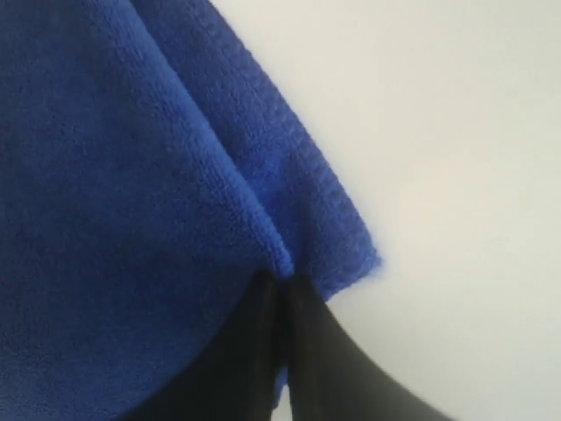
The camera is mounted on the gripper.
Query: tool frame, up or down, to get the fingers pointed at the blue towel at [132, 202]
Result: up
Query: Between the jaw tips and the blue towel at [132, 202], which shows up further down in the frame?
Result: the jaw tips
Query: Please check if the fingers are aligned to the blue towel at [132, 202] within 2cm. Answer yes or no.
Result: no
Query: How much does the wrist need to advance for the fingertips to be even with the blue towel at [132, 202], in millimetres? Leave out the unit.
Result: 17
